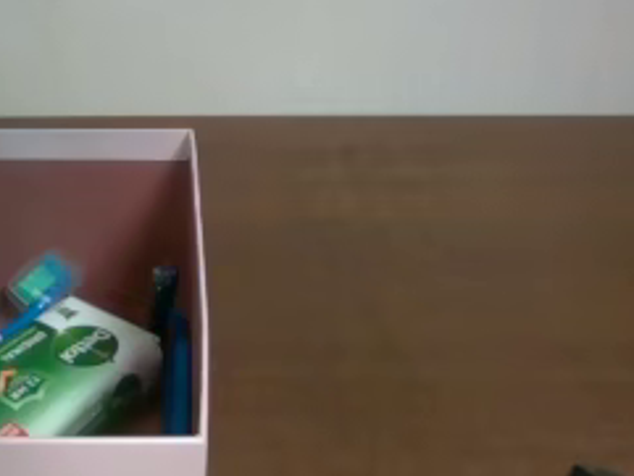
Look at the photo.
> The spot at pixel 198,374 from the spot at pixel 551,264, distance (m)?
0.279
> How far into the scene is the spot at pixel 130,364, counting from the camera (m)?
0.337
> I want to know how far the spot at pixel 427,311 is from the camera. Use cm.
43.6
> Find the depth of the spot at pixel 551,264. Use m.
0.486
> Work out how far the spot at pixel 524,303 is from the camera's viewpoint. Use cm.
45.1
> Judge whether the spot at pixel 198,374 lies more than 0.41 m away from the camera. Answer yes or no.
no
